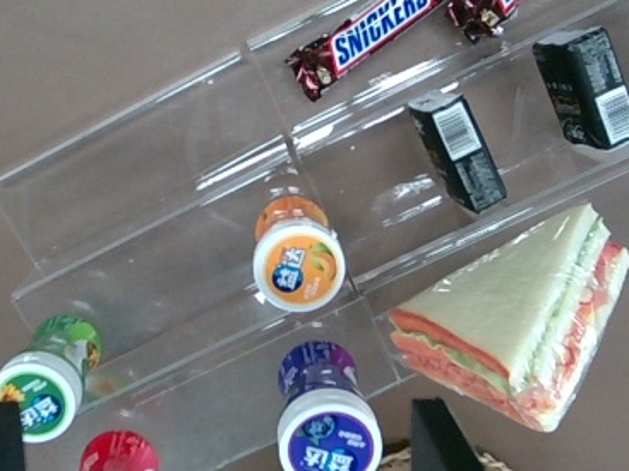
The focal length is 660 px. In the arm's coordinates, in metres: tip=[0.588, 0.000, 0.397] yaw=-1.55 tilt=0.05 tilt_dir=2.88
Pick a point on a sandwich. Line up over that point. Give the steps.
Sandwich: at (506, 331)
Spot straight below the gripper: (262, 156)
Offset right in the picture ≈ 0.128 m
Offset up in the picture ≈ -0.057 m
Picture right, in the arm's axes = (cos(yaw), sin(yaw)) = (cos(-1.55), sin(-1.55)) = (0.021, -1.000)
Picture up, in the arm's axes = (-sin(yaw), cos(yaw)) = (1.000, 0.021)
Move = offset right * picture right + offset up * picture up = 0.128 * (0.021, -1.000) + (-0.057) * (1.000, 0.021) = (-0.054, -0.129) m
Target = tip + move = (0.588, 0.000) + (-0.054, -0.129) = (0.534, -0.129) m
Distance to move = sqrt((-0.054)^2 + (-0.129)^2) = 0.140 m
Lined up already (within 0.02 m)? 0.140 >= 0.02, so no
